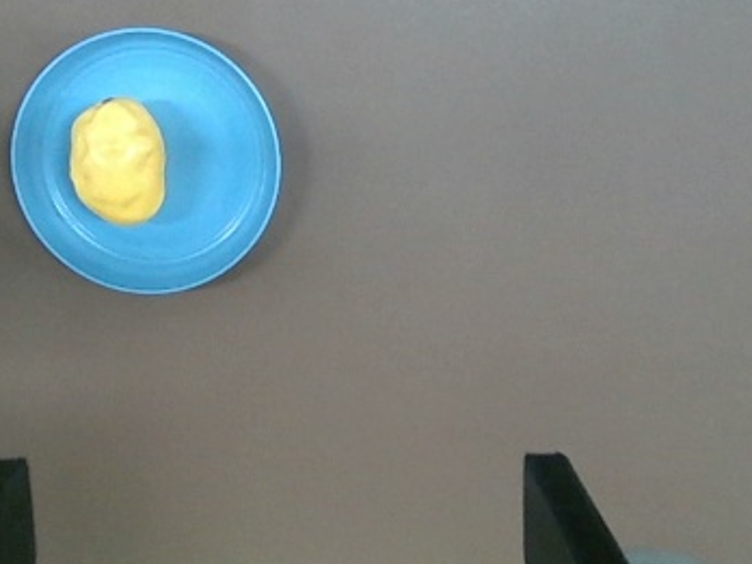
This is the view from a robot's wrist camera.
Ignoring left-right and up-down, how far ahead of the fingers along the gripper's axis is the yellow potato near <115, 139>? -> 16.5 in
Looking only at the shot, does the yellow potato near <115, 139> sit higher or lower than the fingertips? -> higher
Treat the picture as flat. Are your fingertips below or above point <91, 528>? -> above
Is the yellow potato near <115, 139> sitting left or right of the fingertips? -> left
